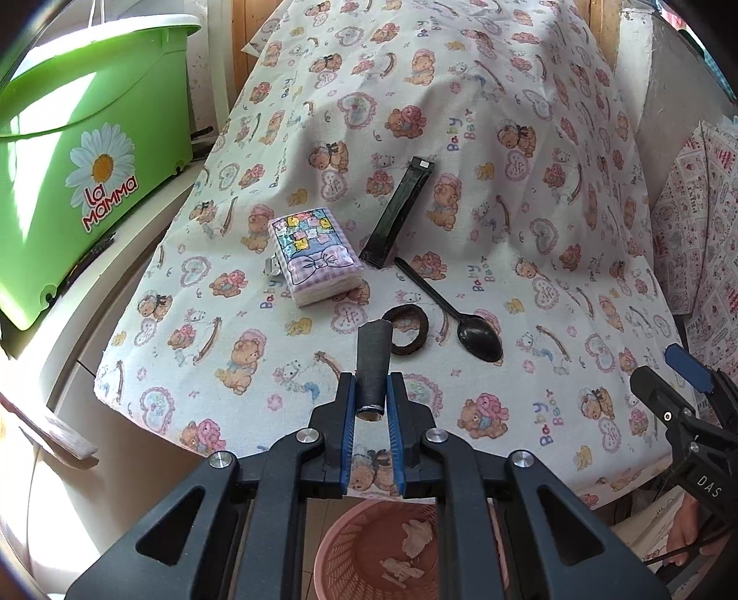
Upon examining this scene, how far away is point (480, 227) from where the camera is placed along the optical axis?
22.8 centimetres

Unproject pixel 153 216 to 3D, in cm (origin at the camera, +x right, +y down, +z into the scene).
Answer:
(-26.7, -11.4, 26.7)

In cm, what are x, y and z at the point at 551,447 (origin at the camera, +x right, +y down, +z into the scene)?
(11.5, 8.7, 13.4)

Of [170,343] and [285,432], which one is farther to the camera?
[170,343]

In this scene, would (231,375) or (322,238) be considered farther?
(322,238)

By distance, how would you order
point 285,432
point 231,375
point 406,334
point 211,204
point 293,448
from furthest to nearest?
point 211,204, point 406,334, point 231,375, point 285,432, point 293,448

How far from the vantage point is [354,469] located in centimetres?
13.1

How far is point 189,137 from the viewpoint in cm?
33.9

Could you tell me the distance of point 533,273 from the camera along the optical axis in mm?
217

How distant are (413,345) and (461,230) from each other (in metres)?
0.12

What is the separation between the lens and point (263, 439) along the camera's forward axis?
13.9 centimetres

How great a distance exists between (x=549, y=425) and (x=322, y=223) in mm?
218

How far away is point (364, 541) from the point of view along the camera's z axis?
39.5 cm

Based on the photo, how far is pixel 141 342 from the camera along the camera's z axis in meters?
0.17

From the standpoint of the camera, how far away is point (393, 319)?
197 millimetres

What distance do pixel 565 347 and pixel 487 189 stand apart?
0.480 feet

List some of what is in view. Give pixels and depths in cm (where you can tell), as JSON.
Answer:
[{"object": "dark grey cylinder", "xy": [372, 364], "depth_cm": 12.6}, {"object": "black plastic spoon", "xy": [461, 318], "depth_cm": 19.6}, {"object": "pastel tissue pack", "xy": [316, 256], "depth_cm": 19.4}, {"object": "long black sachet", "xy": [397, 218], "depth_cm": 22.3}, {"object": "dark ring", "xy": [406, 330]}, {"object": "bear-print cloth", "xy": [530, 194], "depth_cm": 21.7}]

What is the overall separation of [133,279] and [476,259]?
14.94 inches
